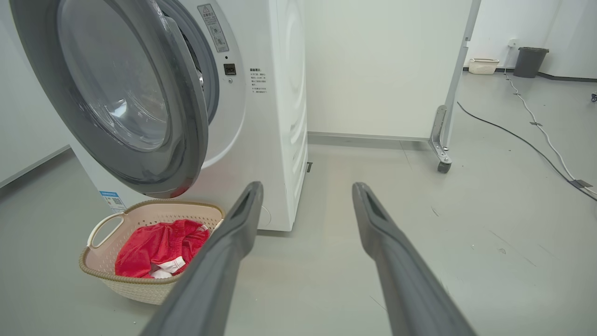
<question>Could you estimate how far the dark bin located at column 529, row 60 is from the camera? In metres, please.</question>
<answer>2.243 metres</answer>
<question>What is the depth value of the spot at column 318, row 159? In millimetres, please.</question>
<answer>1023 millimetres</answer>
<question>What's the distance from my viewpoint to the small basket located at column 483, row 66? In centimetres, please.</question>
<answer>242.0 centimetres</answer>
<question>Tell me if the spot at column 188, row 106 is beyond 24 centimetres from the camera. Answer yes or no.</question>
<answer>yes</answer>
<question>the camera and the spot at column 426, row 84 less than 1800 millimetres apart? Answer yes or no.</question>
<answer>yes</answer>
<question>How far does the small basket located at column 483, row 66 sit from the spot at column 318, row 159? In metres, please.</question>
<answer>2.583 metres</answer>
